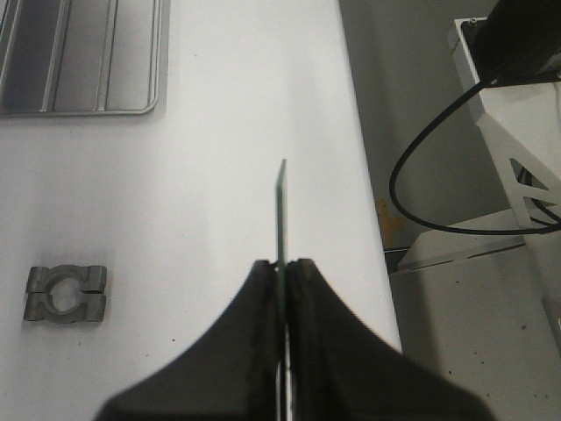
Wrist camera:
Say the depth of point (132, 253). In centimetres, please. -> 33.2cm
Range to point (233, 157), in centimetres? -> 37.0cm
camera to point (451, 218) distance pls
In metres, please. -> 1.131m
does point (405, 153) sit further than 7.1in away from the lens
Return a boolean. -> true
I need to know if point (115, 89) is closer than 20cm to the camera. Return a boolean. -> false
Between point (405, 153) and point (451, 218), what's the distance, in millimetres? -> 801mm
